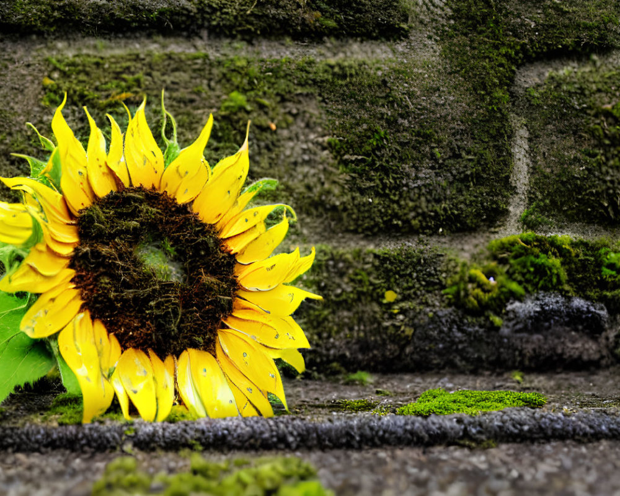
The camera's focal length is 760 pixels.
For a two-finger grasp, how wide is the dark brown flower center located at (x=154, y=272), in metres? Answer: 0.106
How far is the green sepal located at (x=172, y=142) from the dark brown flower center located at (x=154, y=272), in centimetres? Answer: 9.2
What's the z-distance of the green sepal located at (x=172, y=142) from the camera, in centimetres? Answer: 48.5
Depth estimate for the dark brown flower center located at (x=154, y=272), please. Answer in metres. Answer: 0.441
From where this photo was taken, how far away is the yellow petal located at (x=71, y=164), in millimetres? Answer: 423
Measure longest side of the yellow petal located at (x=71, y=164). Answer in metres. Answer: 0.065
